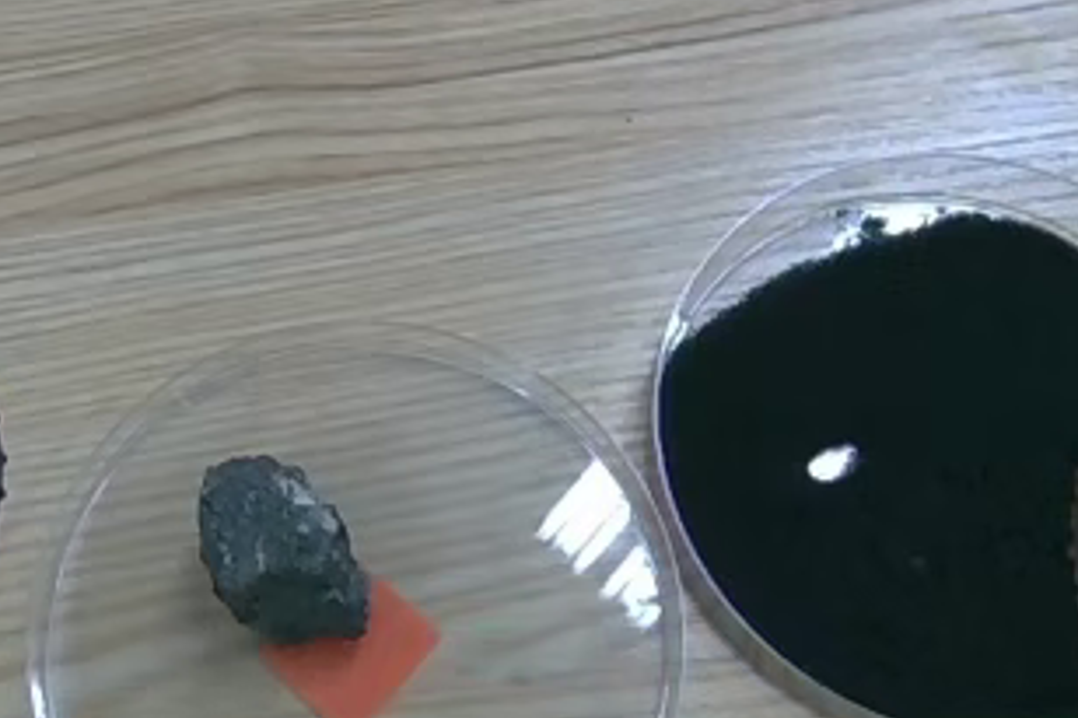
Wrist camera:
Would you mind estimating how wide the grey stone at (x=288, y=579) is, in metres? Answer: 0.021 m.
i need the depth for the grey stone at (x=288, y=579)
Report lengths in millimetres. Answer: 188 mm.
